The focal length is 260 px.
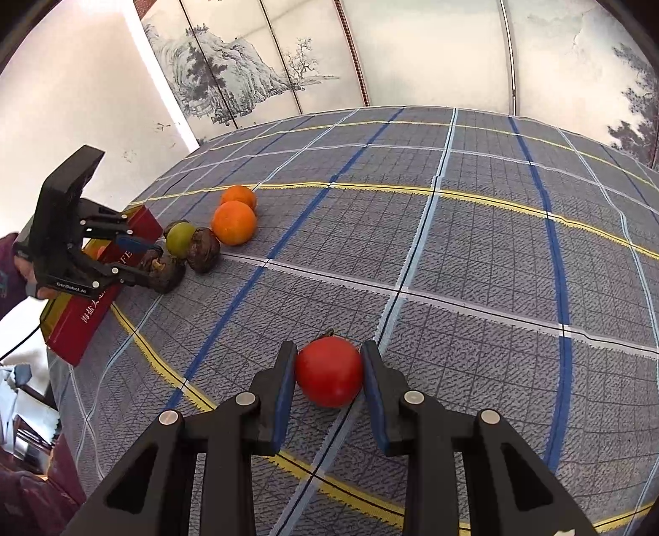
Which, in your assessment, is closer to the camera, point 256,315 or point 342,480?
point 342,480

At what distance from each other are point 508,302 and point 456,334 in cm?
4.0

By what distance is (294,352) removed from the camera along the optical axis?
0.105 meters

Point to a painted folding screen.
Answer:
[254,81]

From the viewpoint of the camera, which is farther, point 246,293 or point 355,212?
point 355,212

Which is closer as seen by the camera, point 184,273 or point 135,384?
point 135,384

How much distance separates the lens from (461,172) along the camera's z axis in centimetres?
22.2

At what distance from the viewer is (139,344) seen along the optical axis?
0.173m

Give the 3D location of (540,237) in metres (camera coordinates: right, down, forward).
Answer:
(0.156, -0.025, 0.145)

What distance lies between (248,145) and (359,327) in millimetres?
492

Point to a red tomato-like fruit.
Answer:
(329, 371)

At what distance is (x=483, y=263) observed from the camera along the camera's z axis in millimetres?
146

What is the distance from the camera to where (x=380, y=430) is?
0.209 ft

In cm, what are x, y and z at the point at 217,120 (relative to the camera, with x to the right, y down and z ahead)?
(-71.9, -96.7, 137.4)

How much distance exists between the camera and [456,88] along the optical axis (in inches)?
22.89

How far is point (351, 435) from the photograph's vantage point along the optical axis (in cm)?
10.0

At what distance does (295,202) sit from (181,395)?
196 mm

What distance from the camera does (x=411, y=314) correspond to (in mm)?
136

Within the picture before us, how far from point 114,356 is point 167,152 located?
6.286 ft
